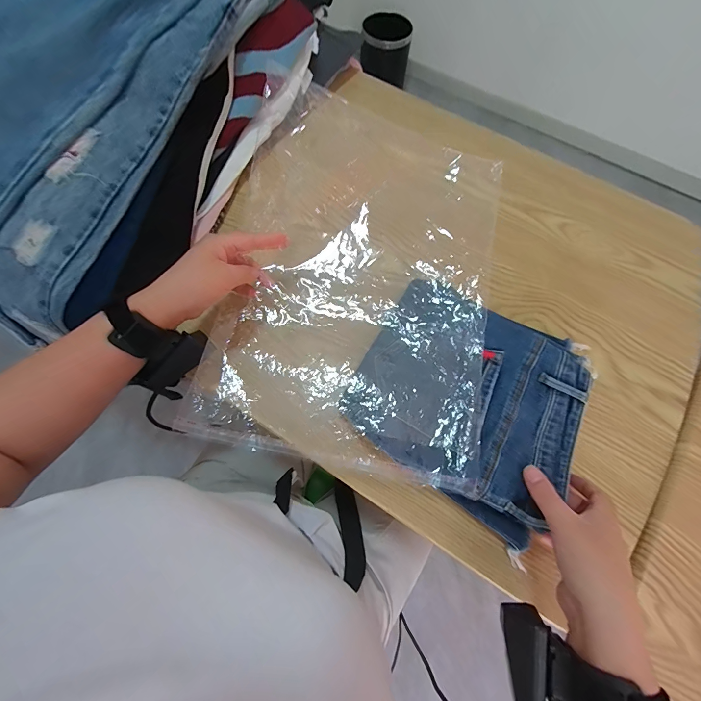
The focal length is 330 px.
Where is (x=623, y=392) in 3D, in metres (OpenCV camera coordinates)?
(0.336, 0.051, 0.404)

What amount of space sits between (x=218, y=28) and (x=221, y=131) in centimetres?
10.9

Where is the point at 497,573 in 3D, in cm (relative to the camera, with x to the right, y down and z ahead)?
(15.4, 23.4, 34.5)

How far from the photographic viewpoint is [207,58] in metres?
0.41

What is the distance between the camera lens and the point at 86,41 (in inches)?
15.12

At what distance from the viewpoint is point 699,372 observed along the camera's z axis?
0.42 metres

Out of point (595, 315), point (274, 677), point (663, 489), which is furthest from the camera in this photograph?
point (595, 315)

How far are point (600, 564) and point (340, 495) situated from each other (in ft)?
1.28

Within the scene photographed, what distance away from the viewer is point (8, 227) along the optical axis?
14.89 inches

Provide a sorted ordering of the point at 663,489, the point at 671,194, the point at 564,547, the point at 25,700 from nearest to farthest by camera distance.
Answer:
1. the point at 25,700
2. the point at 564,547
3. the point at 663,489
4. the point at 671,194

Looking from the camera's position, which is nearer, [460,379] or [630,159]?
[460,379]

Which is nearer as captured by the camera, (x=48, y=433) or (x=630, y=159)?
(x=48, y=433)

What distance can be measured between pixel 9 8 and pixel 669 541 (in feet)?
2.99

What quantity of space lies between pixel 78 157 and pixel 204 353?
0.965ft

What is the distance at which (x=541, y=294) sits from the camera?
0.45 m

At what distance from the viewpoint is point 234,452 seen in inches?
21.94

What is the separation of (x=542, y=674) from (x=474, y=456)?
157mm

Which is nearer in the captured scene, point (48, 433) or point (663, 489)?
point (48, 433)

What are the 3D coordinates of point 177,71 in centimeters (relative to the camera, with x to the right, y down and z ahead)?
(-21.1, -34.1, 40.2)

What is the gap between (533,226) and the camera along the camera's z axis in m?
0.49

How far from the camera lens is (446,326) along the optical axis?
0.37 m

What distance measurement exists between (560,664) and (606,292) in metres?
0.42

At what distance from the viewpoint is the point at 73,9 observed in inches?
15.02
